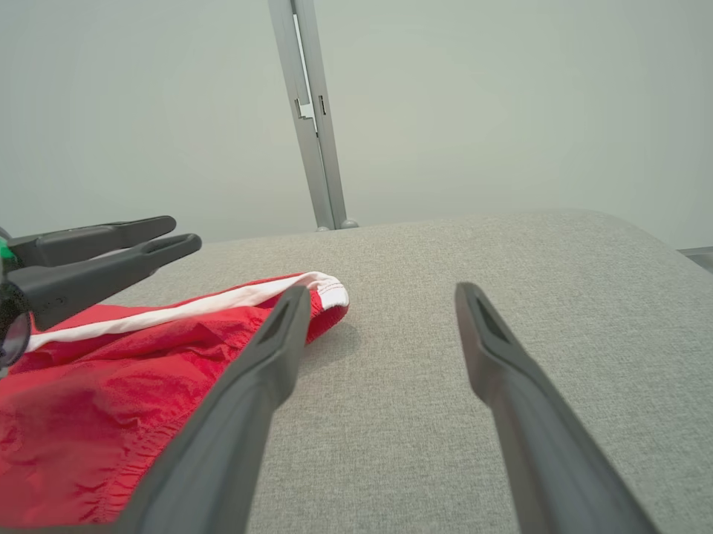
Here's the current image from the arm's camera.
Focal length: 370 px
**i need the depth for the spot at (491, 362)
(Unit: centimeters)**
approximately 7.9 cm

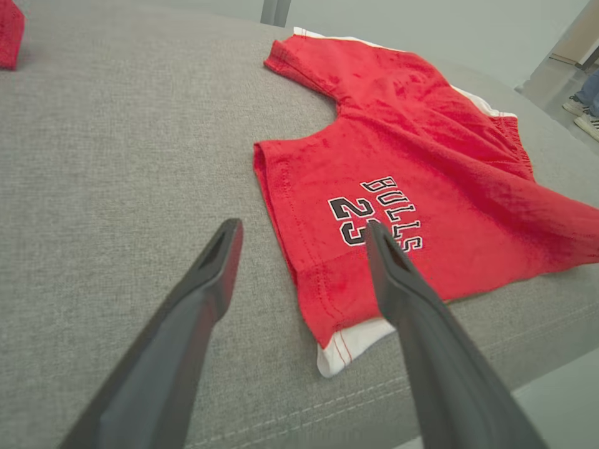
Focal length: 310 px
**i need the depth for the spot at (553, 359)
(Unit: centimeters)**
approximately 24.6 cm

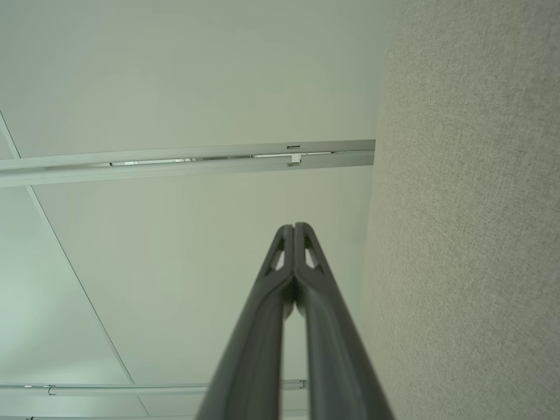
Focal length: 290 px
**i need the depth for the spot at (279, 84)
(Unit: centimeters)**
approximately 41.6 cm

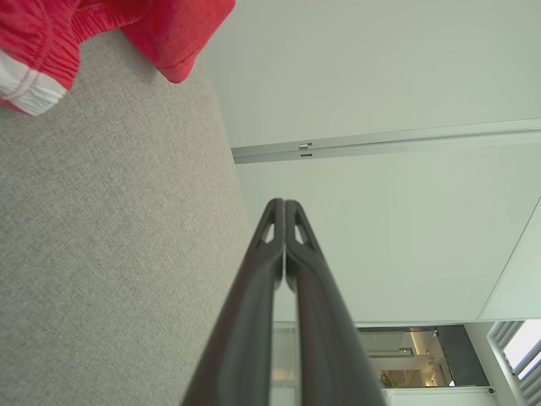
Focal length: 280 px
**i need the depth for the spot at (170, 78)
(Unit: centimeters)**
approximately 20.6 cm

